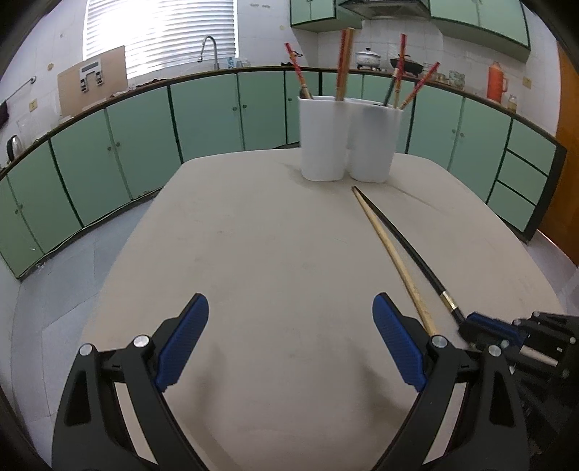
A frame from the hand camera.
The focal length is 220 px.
Q1. Looking at this photo, is the spot at (259,253) farther from the camera than the spot at (344,334)?
A1. yes

Q2. What's the camera depth reading for the spot at (397,305)? Use a full sentence.
A2. From the viewpoint of this photo, the spot at (397,305) is 0.160 m away.

Q3. In this image, is the spot at (425,166) over 0.8 m away from the camera?
A3. no

